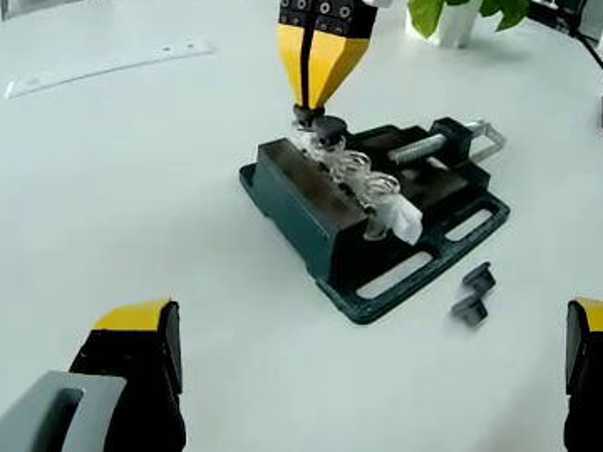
How far does the point at (x=515, y=154) lie from the point of view of this shot (cm)?
=> 29.5cm
Can you tell me whether the point at (x=268, y=362) or the point at (x=463, y=84) is closer to the camera?
=> the point at (x=268, y=362)
Need depth of the point at (x=386, y=318) from the camera. Measure in cm.
=> 16.9cm
what is distance of the point at (x=585, y=265) to the camera
Measure in cm.
=> 19.2cm
How far are the point at (x=386, y=318) and the point at (x=585, y=265) from each other (cm)?
=> 15.9cm
what is distance of the point at (x=245, y=104) to the camera
Measure in cm.
=> 32.1cm
For this image, is the point at (x=221, y=15) less than 110cm away from the camera? Return a boolean.
=> true
Based on this photo, what's the distance between the point at (x=463, y=84) and the point at (x=268, y=362) (cm)?
=> 42.8cm
